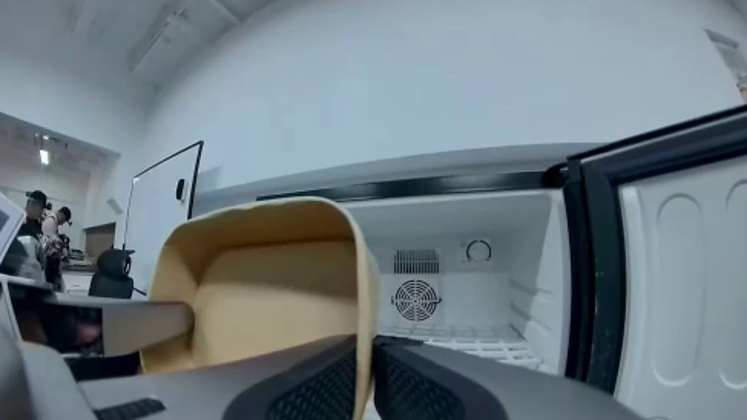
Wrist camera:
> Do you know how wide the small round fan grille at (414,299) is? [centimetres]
8.2 cm
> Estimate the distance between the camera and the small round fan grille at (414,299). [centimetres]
Close to 43.9 cm.
